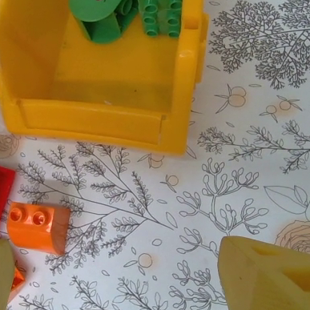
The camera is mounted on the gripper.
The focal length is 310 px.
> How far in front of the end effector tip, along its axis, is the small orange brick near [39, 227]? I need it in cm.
About 8.1 cm.
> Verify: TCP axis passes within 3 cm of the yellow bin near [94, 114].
Yes.
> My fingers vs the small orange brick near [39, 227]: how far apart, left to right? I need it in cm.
4.5 cm left.
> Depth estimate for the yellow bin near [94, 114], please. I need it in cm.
About 18.9 cm.
